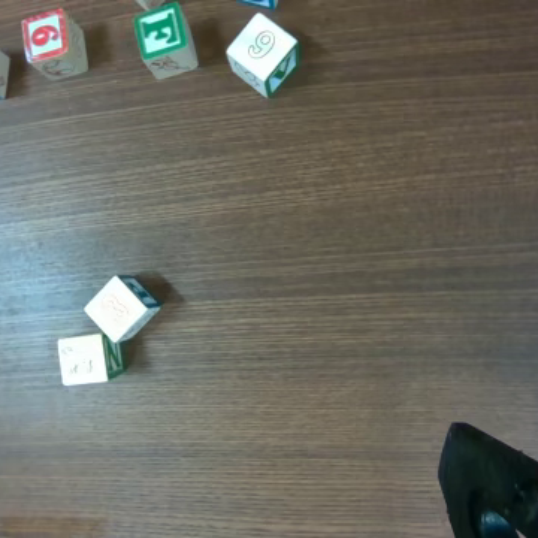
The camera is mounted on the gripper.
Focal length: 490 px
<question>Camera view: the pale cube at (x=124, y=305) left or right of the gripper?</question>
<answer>In this image, the pale cube at (x=124, y=305) sits on the gripper's left.</answer>
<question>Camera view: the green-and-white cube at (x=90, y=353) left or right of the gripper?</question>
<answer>In this image, the green-and-white cube at (x=90, y=353) sits on the gripper's left.</answer>
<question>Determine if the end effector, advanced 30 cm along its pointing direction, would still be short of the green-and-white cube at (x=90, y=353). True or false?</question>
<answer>false</answer>
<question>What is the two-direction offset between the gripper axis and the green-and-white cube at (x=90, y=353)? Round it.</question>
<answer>To center the green-and-white cube at (x=90, y=353) on the tool axis, the gripper moves 7 cm left and 10 cm down.</answer>
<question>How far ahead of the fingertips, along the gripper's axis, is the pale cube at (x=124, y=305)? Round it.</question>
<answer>Looking down the gripper's axis, the fingertips are behind the pale cube at (x=124, y=305) by 19 cm.</answer>
